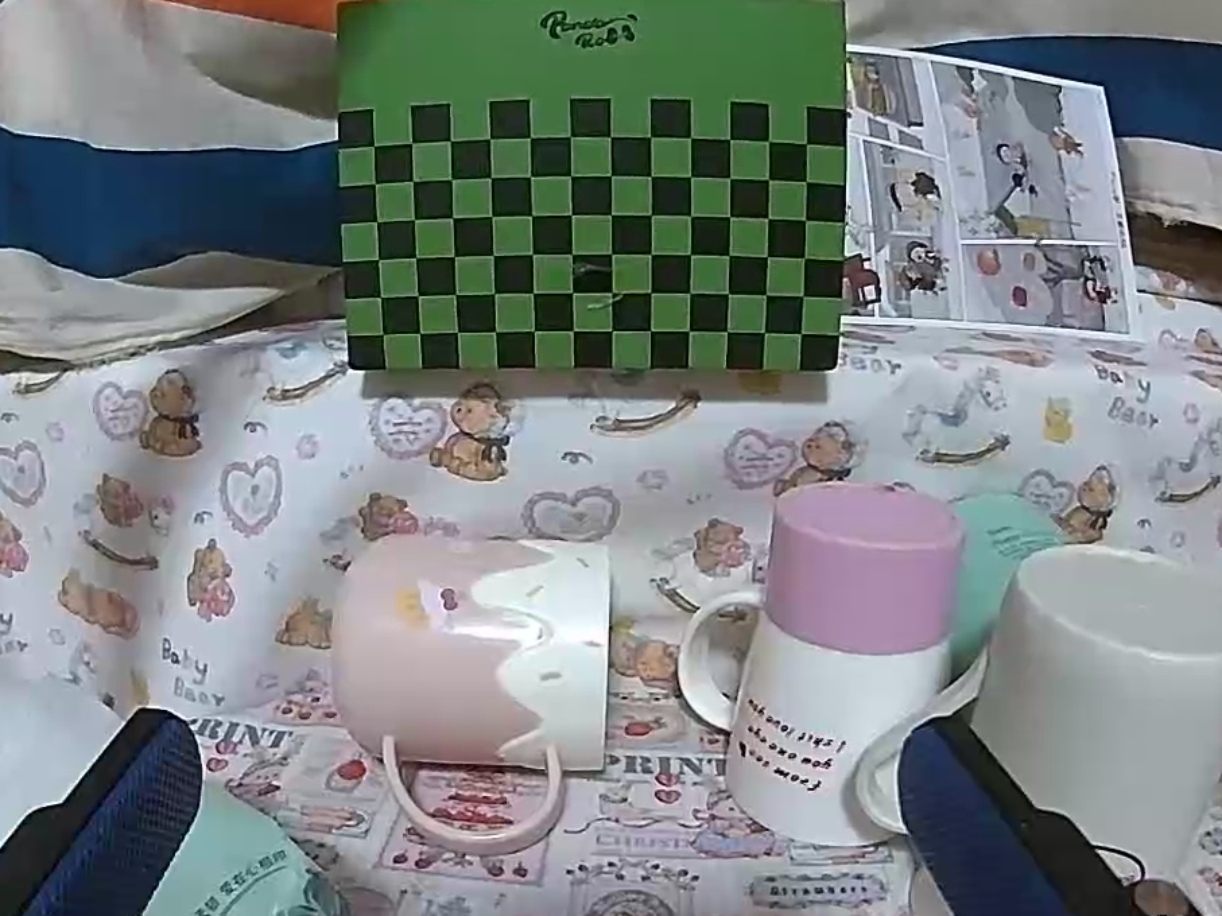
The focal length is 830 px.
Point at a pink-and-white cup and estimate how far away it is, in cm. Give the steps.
Position in the image: (468, 651)
Endpoints: (333, 689), (605, 702)
Span in pixels = √((605 - 333)² + (702 - 689)²) = 272 px
Actual span ≈ 9.0 cm
Distance from the camera = focal length × actual span / span in pixels = 830 × 9.0 / 272 = 27.5 cm
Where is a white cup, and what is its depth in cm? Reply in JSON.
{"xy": [1120, 663], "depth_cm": 14.6}
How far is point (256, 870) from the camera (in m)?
0.171
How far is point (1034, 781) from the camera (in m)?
0.164
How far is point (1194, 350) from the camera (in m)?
0.361
